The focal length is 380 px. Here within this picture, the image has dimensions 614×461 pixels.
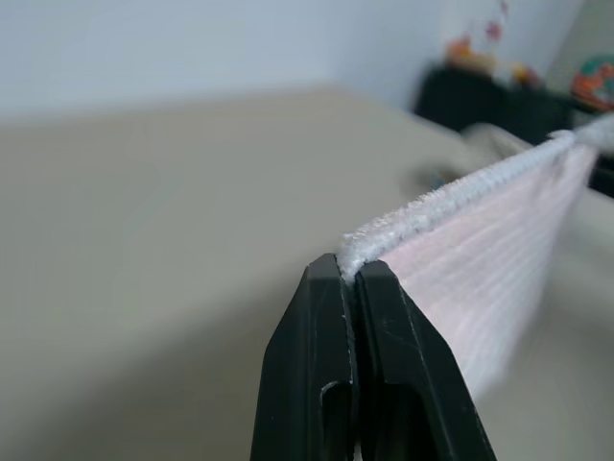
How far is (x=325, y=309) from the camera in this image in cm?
7.1

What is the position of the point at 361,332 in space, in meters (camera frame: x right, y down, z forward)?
(0.010, 0.019, 0.071)

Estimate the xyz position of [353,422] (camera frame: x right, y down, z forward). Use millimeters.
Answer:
(8, 31, 61)

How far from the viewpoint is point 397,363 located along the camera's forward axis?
0.06 m

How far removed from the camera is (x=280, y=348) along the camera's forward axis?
0.07 metres

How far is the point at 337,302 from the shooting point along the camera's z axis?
7.3cm

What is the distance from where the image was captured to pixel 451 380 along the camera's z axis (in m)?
0.06

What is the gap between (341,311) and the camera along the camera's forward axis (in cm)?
7.0

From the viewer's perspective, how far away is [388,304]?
0.07m

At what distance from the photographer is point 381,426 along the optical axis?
0.06 m

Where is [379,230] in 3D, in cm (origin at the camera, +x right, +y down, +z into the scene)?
(1.8, -0.1, 9.7)

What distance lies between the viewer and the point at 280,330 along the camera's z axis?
0.228 ft
